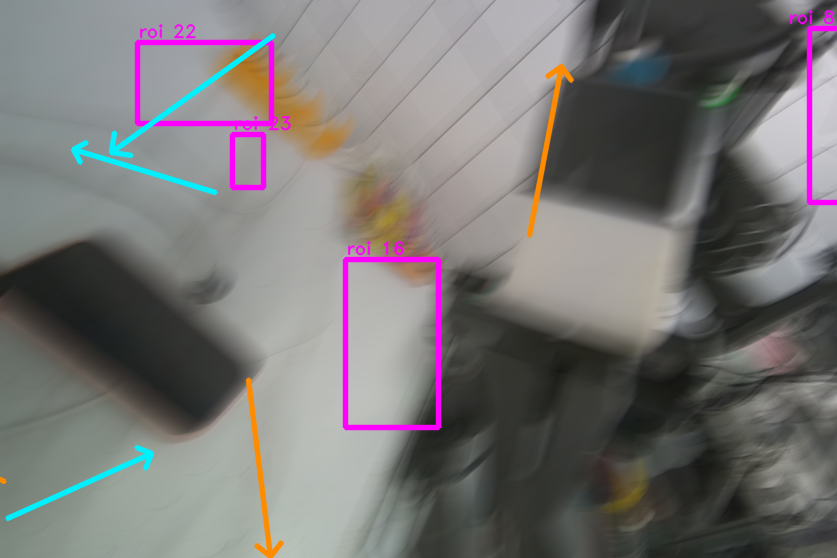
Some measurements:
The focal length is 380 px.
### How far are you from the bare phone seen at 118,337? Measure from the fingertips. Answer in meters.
about 0.300 metres

